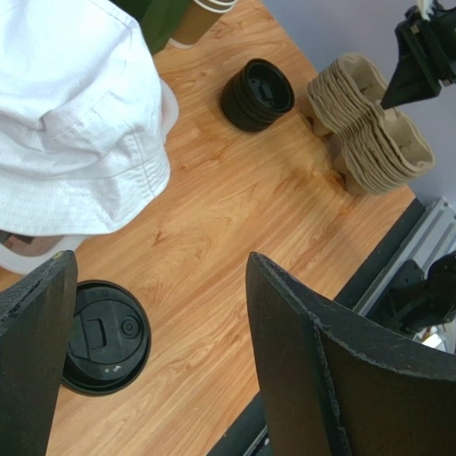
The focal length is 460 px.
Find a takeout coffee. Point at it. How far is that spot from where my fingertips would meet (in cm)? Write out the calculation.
Where the fingertips would meet: pixel (160, 265), depth ≈ 14.9 cm
Takeout coffee: pixel (105, 337), depth ≈ 34.7 cm
Forward = object depth − fingertip depth = 34.7 − 14.9 = 19.8 cm
Right of the fingertips ≈ -4.3 cm
Down from the fingertips ≈ 8.0 cm
Straight-line distance = √(forward² + right² + down²) = √(19.8² + (-4.3)² + 8.0²) = 21.8 cm
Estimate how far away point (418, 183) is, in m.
0.877
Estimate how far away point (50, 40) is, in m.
0.337
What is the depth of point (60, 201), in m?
0.373
